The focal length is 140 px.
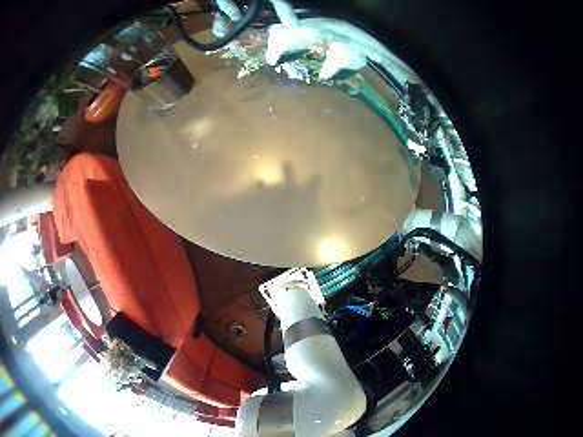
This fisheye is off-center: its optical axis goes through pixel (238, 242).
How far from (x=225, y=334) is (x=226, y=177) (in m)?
1.549

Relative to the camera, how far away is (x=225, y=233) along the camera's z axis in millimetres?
247

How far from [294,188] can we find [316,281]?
0.802 feet

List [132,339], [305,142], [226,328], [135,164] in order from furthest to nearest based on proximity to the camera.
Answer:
[226,328] > [132,339] > [135,164] > [305,142]

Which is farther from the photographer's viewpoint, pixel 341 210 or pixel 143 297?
pixel 143 297

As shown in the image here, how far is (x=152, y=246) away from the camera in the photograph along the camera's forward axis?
72.6cm

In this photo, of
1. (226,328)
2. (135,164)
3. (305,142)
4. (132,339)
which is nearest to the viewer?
(305,142)

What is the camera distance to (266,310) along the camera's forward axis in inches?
44.97

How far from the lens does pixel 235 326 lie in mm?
1241

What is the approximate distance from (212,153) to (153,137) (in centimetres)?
15.1

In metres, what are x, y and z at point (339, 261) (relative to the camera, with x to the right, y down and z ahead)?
(0.203, 0.038, 0.230)

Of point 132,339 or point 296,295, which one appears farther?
point 132,339

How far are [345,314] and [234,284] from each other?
875mm

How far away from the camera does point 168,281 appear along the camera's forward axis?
0.795 meters

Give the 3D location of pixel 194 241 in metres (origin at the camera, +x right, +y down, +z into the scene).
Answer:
(-0.085, -0.002, 0.259)

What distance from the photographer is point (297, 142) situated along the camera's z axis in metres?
0.192

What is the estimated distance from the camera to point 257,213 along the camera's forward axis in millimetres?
231

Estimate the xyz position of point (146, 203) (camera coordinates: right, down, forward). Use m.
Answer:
(-0.195, -0.085, 0.253)

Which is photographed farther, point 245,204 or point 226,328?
point 226,328

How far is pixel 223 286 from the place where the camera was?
113.5 cm

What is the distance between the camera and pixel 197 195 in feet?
0.775

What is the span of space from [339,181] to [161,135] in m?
0.363

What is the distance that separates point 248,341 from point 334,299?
134.5 centimetres
